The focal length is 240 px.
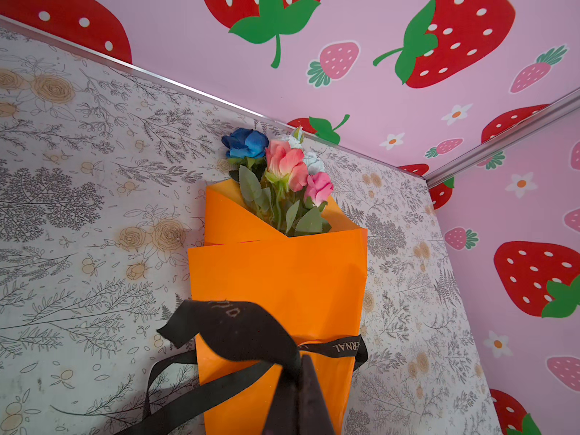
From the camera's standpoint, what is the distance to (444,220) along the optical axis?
77.9 centimetres

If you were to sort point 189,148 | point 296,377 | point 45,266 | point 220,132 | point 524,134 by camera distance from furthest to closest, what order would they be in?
point 524,134, point 220,132, point 189,148, point 45,266, point 296,377

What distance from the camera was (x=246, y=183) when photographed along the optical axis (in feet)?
1.282

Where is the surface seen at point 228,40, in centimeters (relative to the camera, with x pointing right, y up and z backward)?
(-9.5, 25.7, -39.5)

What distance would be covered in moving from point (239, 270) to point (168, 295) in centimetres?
9.0

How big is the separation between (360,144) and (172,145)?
1.491 ft

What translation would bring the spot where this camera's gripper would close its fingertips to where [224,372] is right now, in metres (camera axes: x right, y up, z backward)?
(-0.081, -0.119, -0.197)

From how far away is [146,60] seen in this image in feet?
1.346

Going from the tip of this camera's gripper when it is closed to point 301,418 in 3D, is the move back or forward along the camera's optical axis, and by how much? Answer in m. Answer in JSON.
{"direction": "back", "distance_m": 0.030}

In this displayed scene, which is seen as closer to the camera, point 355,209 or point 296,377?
point 296,377

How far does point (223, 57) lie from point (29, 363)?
0.437 m

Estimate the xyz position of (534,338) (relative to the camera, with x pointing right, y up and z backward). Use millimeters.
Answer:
(596, -275, -556)

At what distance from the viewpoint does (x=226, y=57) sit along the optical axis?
41.7cm

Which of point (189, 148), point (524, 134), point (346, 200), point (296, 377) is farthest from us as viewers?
point (524, 134)

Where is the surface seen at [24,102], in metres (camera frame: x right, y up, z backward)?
(-0.314, 0.128, -0.308)

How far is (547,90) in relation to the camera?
53.8 centimetres

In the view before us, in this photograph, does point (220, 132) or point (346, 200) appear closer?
point (220, 132)

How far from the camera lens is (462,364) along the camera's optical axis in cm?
55.2

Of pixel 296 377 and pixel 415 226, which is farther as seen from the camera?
pixel 415 226

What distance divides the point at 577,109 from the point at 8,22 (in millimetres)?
1054

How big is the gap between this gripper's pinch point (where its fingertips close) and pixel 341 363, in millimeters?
282

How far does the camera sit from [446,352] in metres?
0.538

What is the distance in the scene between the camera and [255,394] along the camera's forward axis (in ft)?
0.957

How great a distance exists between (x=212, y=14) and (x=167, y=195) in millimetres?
249

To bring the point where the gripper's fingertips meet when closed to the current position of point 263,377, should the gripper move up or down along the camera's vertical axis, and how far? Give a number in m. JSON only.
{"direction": "down", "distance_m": 0.135}

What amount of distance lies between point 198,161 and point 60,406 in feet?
1.001

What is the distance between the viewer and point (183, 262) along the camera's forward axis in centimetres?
33.0
